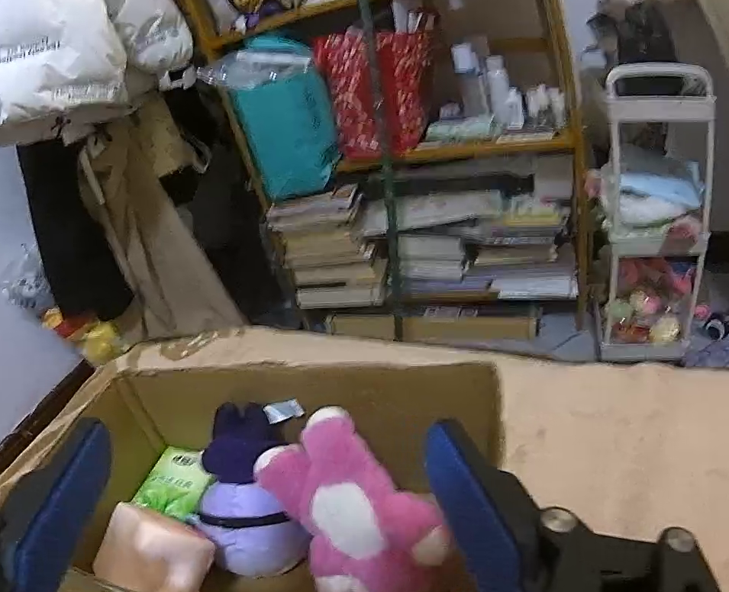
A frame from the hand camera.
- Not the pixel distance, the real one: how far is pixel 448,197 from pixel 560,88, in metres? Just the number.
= 0.341
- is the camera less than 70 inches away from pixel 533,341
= yes
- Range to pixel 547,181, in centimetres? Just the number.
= 91.4
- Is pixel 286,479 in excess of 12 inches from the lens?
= no
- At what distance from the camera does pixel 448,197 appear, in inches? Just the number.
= 38.0
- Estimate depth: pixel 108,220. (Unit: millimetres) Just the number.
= 911
